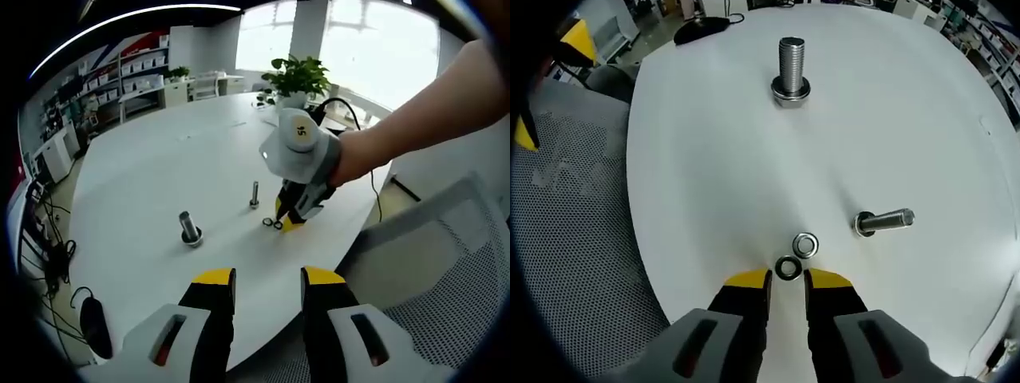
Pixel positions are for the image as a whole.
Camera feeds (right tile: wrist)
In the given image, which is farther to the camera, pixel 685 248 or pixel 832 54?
pixel 832 54

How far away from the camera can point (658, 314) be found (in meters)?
0.125

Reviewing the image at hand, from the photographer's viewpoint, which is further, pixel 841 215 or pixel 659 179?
pixel 659 179

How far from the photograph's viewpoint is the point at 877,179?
0.134 m

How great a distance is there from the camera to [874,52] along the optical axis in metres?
0.179

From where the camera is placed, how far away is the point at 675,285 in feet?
0.429

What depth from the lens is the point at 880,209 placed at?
12.8 centimetres

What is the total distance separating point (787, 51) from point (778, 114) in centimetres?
6.5

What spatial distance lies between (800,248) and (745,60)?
23.0 cm

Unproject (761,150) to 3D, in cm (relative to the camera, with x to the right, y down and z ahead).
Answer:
(-0.3, -3.6, 15.1)

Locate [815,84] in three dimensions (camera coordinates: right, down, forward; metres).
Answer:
(0.053, -0.118, 0.165)

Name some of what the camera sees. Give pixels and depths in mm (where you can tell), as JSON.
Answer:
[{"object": "white round table", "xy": [709, 159], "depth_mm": 154}, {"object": "thinner bolt", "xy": [884, 221], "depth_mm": 88}, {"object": "thick threaded stud", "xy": [790, 69], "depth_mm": 118}, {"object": "mesh chair", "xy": [573, 226]}, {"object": "black mouse", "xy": [701, 24]}]

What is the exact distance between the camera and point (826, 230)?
130mm

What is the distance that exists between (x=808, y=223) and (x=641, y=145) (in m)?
0.201

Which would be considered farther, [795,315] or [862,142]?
[862,142]

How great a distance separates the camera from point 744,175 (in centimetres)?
14.7

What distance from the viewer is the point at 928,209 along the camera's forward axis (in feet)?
0.394

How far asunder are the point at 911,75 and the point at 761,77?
0.782 feet
